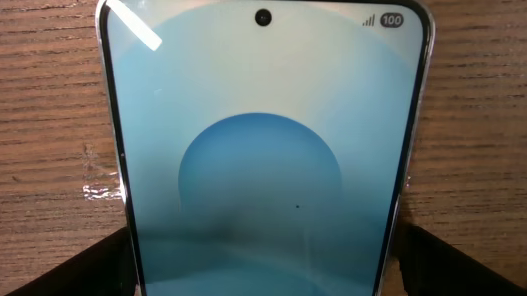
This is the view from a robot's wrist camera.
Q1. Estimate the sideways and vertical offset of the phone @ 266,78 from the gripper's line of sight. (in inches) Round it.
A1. 0 left, 2 up

